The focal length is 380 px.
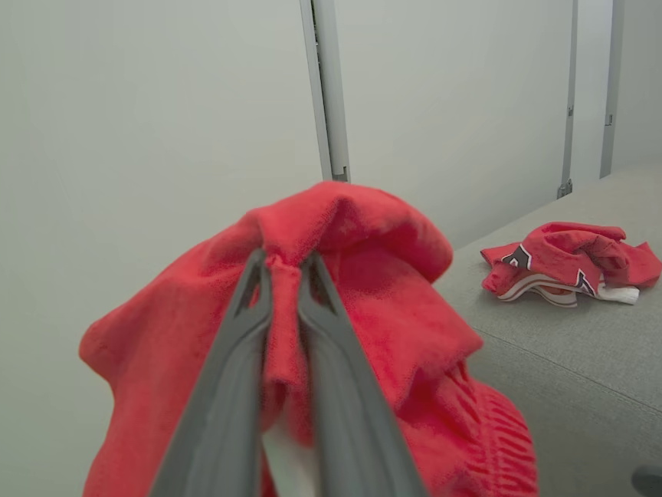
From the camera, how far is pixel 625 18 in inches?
45.57

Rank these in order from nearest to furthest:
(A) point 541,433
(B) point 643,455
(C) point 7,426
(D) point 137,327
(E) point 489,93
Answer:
1. (D) point 137,327
2. (B) point 643,455
3. (A) point 541,433
4. (C) point 7,426
5. (E) point 489,93

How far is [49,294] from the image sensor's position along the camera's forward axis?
0.519 m

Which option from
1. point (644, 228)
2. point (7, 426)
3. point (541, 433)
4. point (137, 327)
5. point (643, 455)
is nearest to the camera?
point (137, 327)

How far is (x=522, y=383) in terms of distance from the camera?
18.36 inches

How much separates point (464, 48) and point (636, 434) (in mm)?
917

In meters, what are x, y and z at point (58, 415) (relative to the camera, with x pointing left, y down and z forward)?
(0.436, 0.270, 0.564)

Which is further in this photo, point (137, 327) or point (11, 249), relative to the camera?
point (11, 249)

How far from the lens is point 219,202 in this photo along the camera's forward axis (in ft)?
2.166

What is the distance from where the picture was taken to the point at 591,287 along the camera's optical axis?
0.466 metres

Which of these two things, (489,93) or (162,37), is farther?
(489,93)

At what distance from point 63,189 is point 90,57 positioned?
0.191m

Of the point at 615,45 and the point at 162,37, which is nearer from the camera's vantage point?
the point at 162,37

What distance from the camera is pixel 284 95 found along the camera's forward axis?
2.281ft

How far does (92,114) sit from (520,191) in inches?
51.05

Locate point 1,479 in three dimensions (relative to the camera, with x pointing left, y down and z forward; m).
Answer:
(0.510, 0.363, 0.529)

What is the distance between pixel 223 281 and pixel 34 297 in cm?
57.0

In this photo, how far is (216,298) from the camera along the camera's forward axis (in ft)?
0.353

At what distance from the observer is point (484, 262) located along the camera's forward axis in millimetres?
644

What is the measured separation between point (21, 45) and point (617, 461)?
0.835 m

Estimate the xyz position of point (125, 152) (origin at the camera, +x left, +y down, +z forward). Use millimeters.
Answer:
(316, -148, 543)

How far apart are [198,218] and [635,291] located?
0.630 meters

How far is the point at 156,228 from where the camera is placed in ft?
1.967
